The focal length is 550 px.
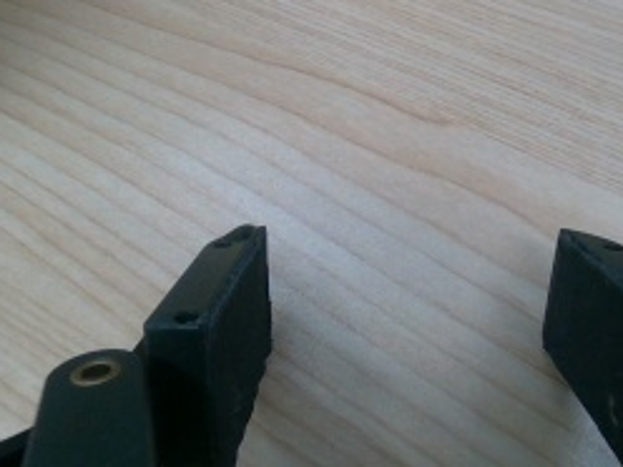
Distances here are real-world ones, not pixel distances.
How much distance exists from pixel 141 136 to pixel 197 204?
2.6 cm

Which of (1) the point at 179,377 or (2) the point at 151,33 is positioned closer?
(1) the point at 179,377

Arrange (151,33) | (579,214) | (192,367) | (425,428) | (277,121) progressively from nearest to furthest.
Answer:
(192,367) → (425,428) → (579,214) → (277,121) → (151,33)

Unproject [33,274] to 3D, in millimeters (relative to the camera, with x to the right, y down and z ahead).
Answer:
(-59, 9, 121)

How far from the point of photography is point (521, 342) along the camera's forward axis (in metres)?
0.104

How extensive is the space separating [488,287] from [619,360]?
0.042m

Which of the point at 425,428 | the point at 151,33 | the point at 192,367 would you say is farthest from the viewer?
the point at 151,33

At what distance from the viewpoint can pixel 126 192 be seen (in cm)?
13.1

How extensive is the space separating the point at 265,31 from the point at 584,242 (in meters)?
0.110

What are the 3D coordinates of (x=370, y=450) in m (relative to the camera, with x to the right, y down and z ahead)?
(0.011, 0.039, 0.096)

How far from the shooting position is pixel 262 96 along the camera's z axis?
14.4 cm

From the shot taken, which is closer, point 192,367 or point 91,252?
point 192,367

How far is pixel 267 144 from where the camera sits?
0.136 m

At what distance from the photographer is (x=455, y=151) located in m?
0.130

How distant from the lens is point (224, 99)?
0.144m

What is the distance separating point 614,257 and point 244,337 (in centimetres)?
5.6

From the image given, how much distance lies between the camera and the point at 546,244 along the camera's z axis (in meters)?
0.115

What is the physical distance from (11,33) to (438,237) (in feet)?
0.444

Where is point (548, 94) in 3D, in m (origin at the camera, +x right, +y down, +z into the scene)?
(0.061, -0.036, 0.137)

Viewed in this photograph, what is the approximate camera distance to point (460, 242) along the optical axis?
0.117 metres

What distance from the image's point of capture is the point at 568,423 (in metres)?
0.095

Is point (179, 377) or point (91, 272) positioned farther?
point (91, 272)
